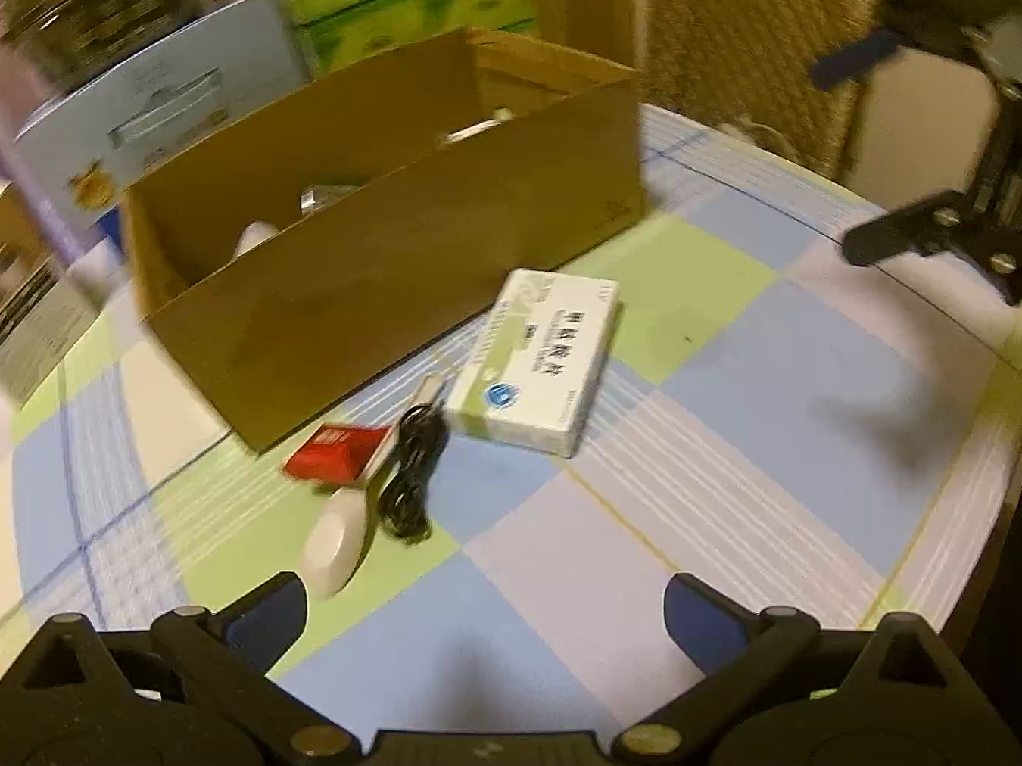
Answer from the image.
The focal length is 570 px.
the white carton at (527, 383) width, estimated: 74 millimetres
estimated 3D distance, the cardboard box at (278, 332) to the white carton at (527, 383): 141 millimetres
